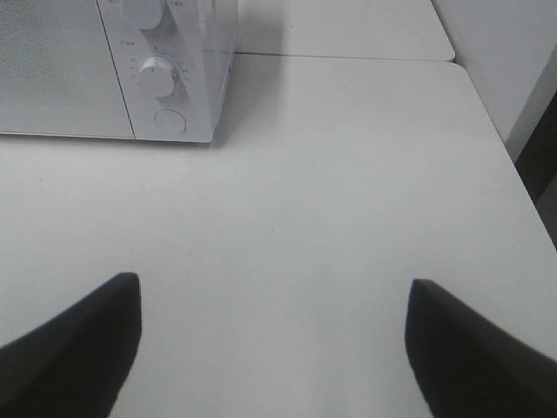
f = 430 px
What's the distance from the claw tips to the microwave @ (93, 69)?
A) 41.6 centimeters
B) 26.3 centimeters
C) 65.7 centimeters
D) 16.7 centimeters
A)
